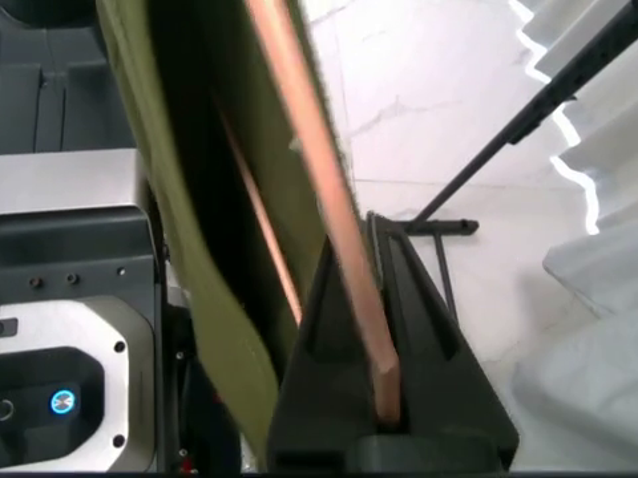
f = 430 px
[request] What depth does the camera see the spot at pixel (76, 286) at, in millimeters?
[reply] 323 mm
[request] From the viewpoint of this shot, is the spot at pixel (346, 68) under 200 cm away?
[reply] Yes
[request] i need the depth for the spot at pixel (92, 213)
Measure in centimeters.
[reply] 31.8 cm
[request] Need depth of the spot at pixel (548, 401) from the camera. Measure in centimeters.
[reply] 55.4 cm
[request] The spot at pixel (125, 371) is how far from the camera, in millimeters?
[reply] 291 mm
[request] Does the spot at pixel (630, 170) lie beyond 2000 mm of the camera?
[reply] No
